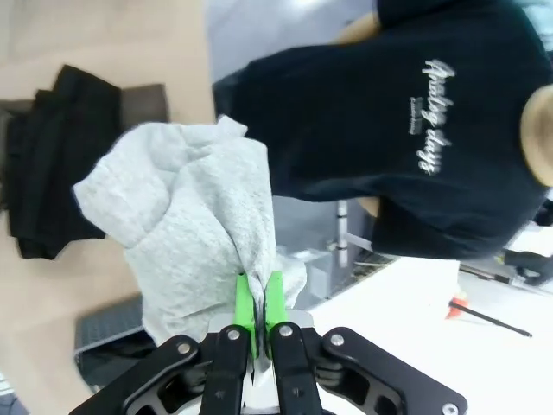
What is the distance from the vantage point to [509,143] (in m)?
0.298

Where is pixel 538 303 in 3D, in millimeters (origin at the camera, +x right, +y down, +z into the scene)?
(2275, 774, 1954)

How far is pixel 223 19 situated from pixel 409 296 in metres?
1.605

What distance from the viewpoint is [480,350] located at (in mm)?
1761

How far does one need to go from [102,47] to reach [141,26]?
0.082m

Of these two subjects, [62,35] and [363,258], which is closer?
[62,35]

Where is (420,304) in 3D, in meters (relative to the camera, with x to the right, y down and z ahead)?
(0.672, 0.425, 1.322)

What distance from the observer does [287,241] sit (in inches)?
75.30

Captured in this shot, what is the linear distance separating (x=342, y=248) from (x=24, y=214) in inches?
80.47

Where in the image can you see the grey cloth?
(193, 233)

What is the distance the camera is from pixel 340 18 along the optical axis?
1.810m

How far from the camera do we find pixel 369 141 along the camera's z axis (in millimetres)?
425

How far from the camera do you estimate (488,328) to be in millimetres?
1939

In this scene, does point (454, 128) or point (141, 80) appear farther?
point (141, 80)

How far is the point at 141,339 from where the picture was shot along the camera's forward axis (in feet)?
1.537

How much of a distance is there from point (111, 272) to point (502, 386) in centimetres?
216.9

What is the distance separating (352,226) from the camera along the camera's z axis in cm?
224.3
